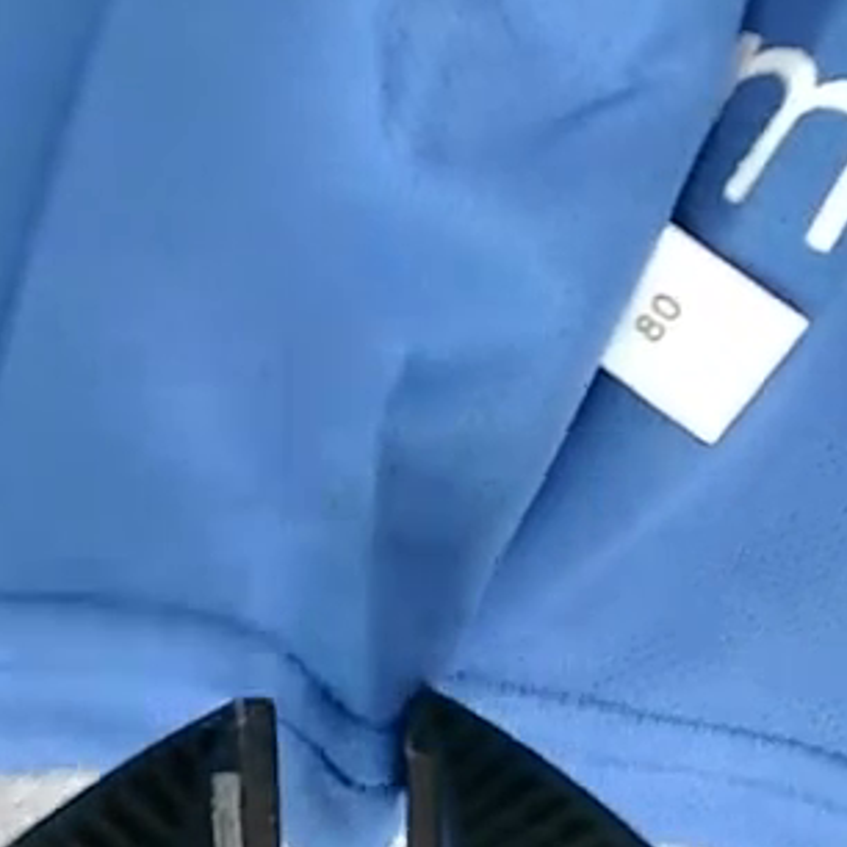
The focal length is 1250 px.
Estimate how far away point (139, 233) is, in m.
0.124
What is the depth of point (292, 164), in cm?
12.1
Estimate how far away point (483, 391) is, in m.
0.127
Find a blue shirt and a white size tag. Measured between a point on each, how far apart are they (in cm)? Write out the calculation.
Blue shirt: at (311, 275), depth ≈ 12.5 cm
White size tag: at (704, 333), depth ≈ 12.7 cm
Offset in the image plane ≈ 4.0 cm
Depth offset = 12.7 − 12.5 = 0.2 cm
Total distance = √(offset in the image plane² + depth offset²) = √(4.0² + 0.2²) = 4.0 cm
